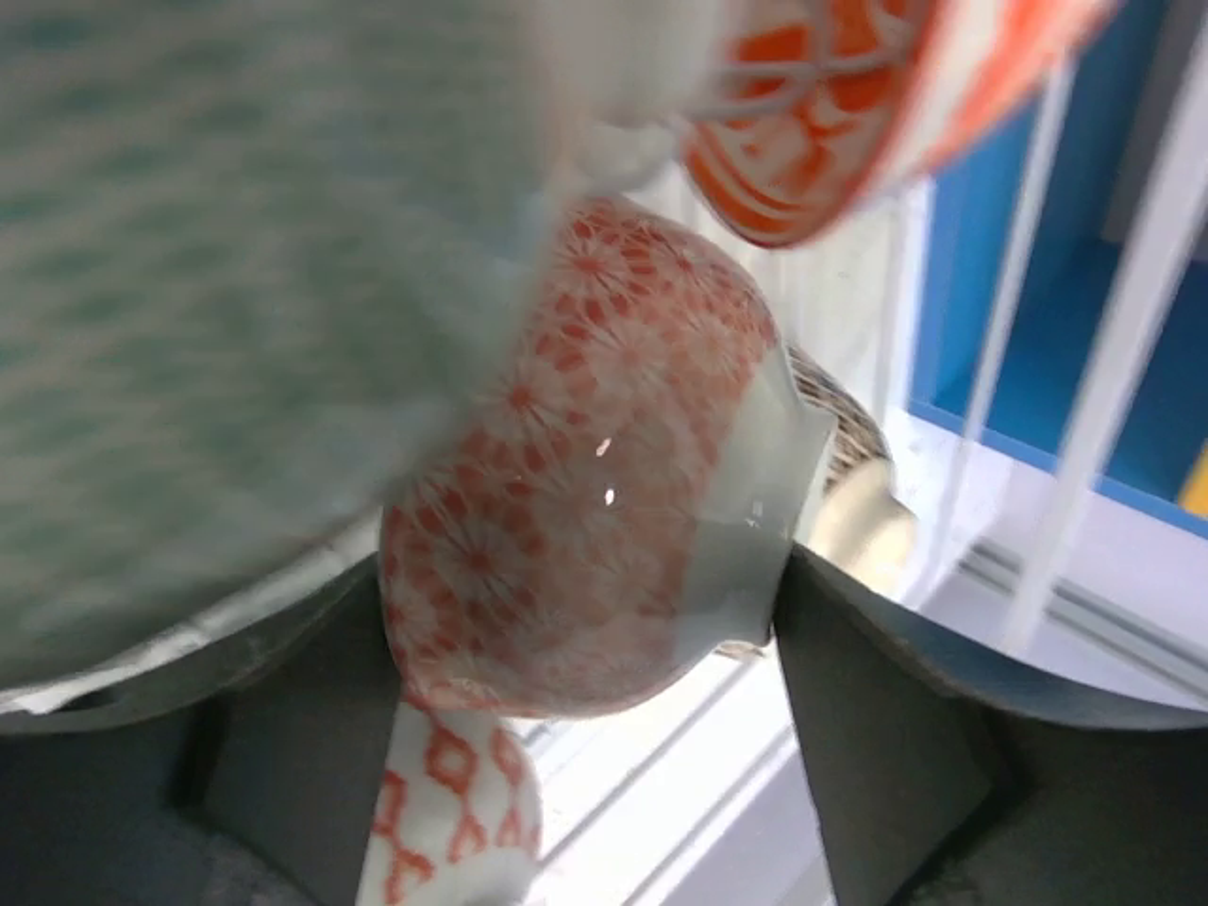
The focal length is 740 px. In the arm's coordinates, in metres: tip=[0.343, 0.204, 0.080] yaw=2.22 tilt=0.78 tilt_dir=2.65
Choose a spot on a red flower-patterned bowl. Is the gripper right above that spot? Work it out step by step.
Red flower-patterned bowl: pixel (569, 474)
Spot straight below the gripper: (432, 442)
Offset right in the picture: about -0.021 m (as if seen from straight overhead; perspective puts the point's pixel right of the landing spot)
Offset up in the picture: about 0.040 m (as if seen from straight overhead; perspective puts the point's pixel below the landing spot)
Picture right, in the arm's axes = (cos(yaw), sin(yaw)) = (cos(2.22), sin(2.22)) = (-0.605, 0.797)
Picture up, in the arm's axes = (-sin(yaw), cos(yaw)) = (-0.797, -0.605)
Move = offset right * picture right + offset up * picture up = -0.021 * (-0.605, 0.797) + 0.040 * (-0.797, -0.605) = (-0.019, -0.041) m
Target = tip + move = (0.343, 0.204) + (-0.019, -0.041) = (0.324, 0.163) m
Length of the move = sqrt((-0.019)^2 + (-0.041)^2) = 0.045 m
Lined up (within 0.02 m)? 0.045 >= 0.02, so no
